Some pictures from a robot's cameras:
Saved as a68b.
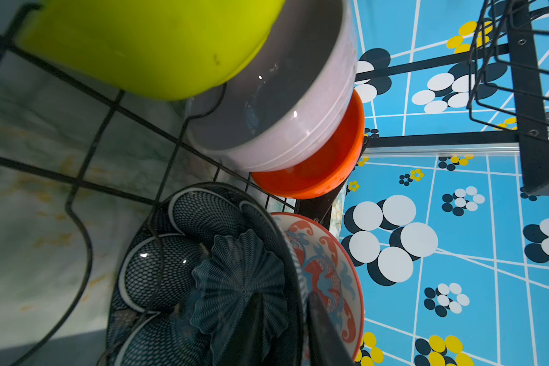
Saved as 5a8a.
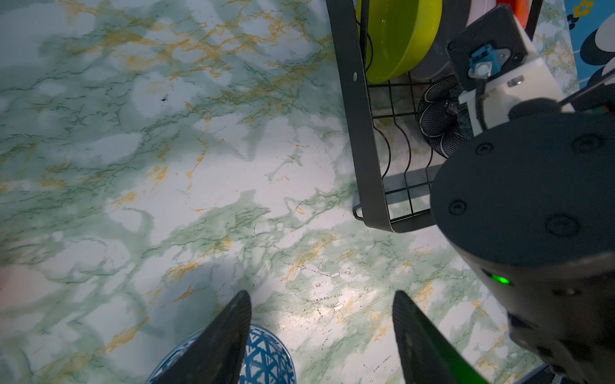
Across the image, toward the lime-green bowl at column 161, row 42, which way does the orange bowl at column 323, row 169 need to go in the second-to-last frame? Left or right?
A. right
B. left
B
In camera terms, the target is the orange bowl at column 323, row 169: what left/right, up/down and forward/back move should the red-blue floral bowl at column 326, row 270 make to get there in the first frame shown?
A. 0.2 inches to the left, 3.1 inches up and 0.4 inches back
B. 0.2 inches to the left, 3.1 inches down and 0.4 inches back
A
